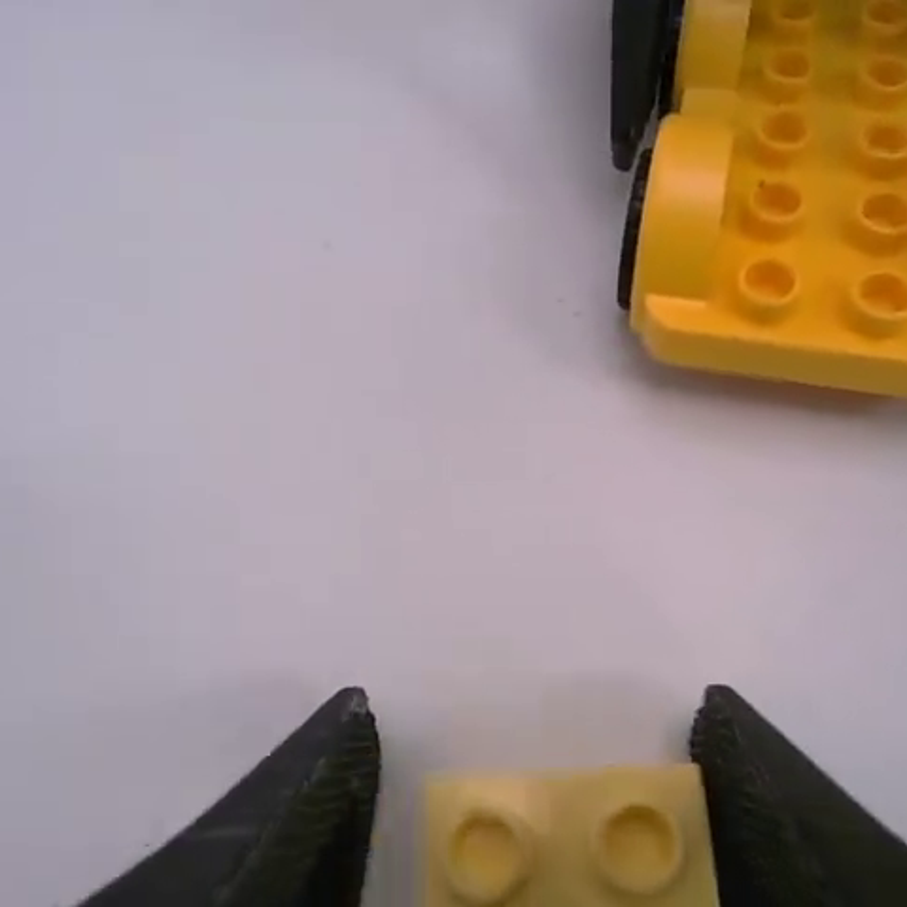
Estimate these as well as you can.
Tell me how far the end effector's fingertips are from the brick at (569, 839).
17 mm
